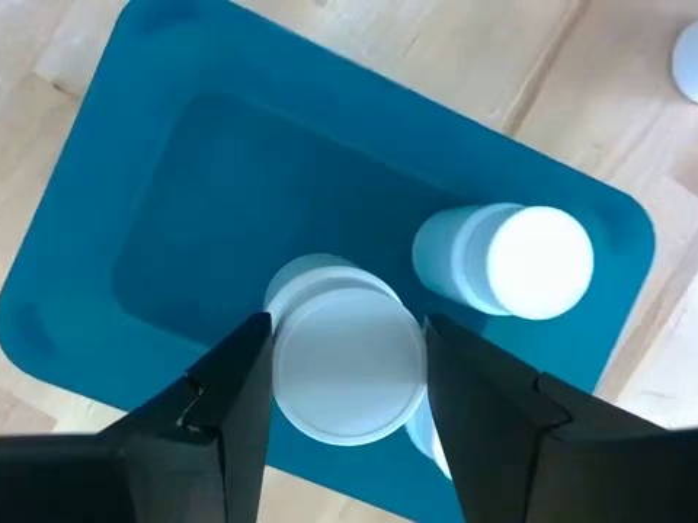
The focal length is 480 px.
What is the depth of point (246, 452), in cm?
7.0
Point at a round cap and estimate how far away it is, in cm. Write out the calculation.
Position in the image: (349, 349)
Opposite edges: (349, 289), (349, 445)
Size in the image = 445 − 289 = 156 px
Actual size ≈ 3.4 cm
Distance = focal length × actual size ÷ size in the image = 480 × 3.4 ÷ 156 = 10.5 cm
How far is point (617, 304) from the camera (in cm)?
15.9
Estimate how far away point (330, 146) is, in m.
0.211
